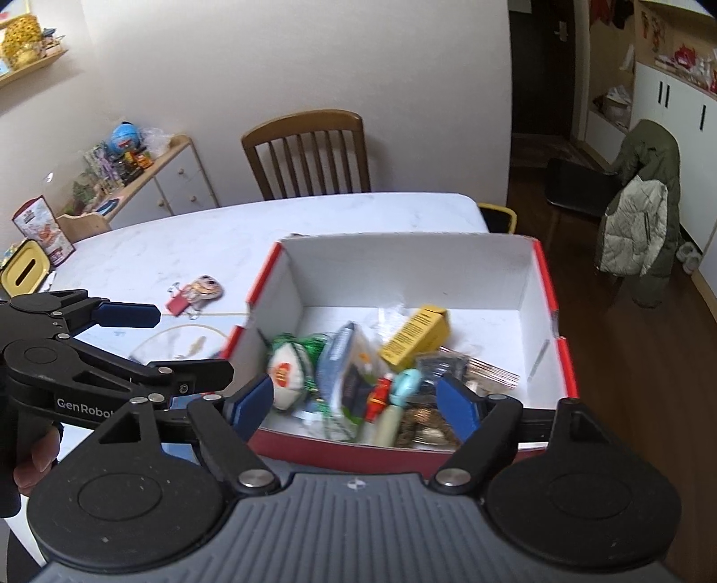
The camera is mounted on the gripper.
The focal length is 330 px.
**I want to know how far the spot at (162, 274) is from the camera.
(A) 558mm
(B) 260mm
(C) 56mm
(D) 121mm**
A

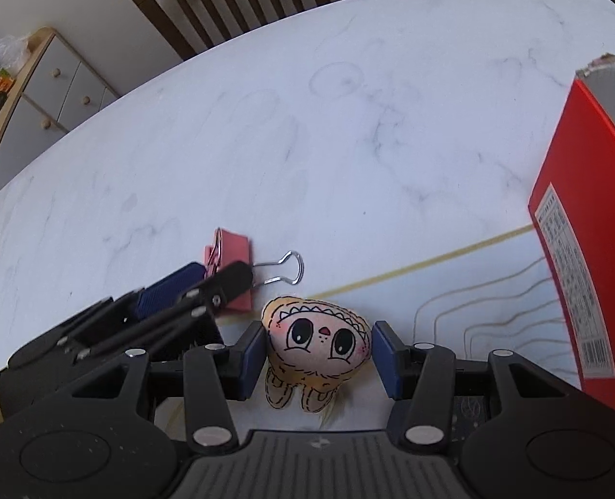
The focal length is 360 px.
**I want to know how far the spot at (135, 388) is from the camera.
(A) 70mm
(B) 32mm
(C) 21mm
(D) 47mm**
A

